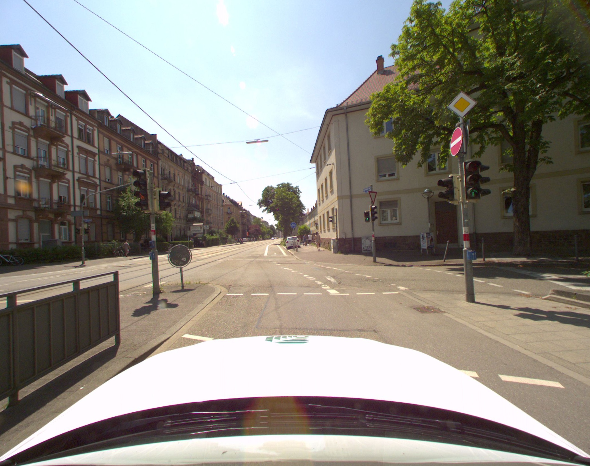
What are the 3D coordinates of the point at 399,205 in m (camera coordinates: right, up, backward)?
(6.96, 1.83, -18.22)

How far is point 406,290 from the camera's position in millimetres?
7424

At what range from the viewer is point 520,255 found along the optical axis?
41.4 feet

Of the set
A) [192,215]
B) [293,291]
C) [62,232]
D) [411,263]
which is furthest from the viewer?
[192,215]

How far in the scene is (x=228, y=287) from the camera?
26.3ft

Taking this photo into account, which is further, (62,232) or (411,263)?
(62,232)

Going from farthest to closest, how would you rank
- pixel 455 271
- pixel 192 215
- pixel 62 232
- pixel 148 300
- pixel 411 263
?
1. pixel 192 215
2. pixel 62 232
3. pixel 411 263
4. pixel 455 271
5. pixel 148 300

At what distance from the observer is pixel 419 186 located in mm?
17726

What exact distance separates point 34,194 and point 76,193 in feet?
15.1

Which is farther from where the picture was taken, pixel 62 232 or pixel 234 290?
pixel 62 232

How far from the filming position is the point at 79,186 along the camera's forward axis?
27741 millimetres

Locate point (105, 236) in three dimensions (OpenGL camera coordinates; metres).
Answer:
(-23.34, -0.40, -31.63)

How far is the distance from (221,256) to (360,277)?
1481 cm

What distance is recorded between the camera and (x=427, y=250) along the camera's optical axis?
15.1 m

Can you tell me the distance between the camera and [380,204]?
1877cm

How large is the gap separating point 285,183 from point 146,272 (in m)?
49.9

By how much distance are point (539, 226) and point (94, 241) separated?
128 ft

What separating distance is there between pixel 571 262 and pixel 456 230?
7.17m

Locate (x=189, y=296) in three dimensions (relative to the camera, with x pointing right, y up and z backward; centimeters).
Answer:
(-268, -159, -662)

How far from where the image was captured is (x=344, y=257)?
17058mm

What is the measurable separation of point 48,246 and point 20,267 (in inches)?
185

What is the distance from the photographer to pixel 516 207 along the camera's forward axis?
12693 mm

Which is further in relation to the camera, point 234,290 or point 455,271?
point 455,271
